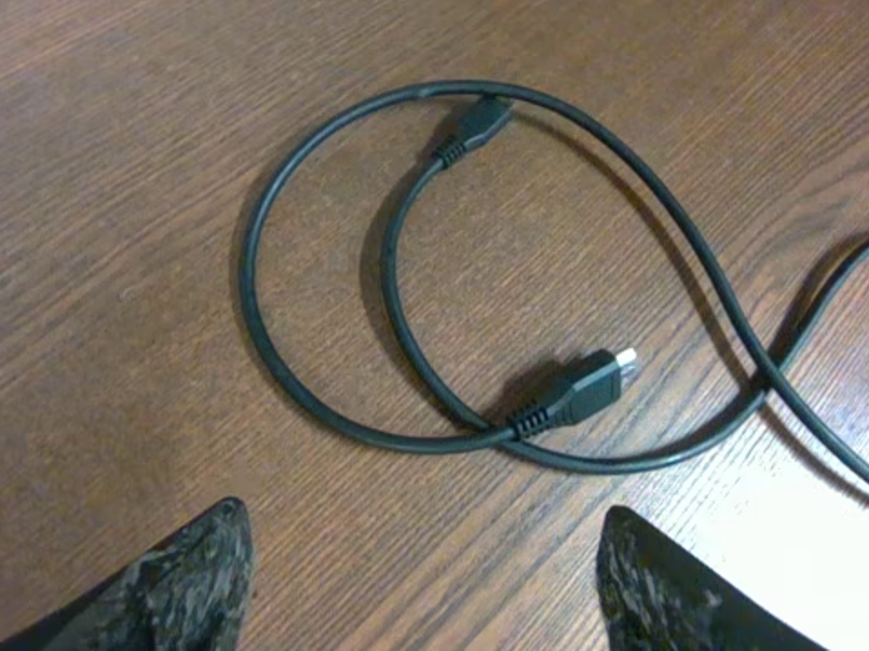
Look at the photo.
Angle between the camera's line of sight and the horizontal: 68°
